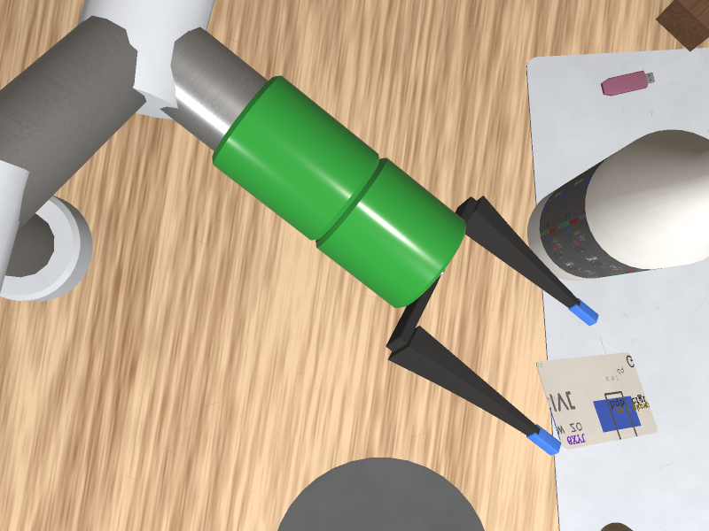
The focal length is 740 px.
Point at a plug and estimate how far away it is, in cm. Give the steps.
Location: (627, 83)
Edges: (601, 88), (653, 77)
Span in the image = √((653 - 601)² + (88 - 77)²) = 53 px
Actual span ≈ 4.4 cm
Distance from the camera = focal length · actual span / span in the image = 740 · 4.4 / 53 = 61.4 cm
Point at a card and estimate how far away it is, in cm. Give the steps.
Location: (596, 399)
Edges: (588, 356), (605, 442)
Span in the image = √((605 - 588)² + (442 - 356)²) = 88 px
Actual span ≈ 5.4 cm
Distance from the camera = focal length · actual span / span in the image = 740 · 5.4 / 88 = 45.4 cm
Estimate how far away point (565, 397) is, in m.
0.45
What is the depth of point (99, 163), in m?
0.60
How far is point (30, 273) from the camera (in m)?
0.55
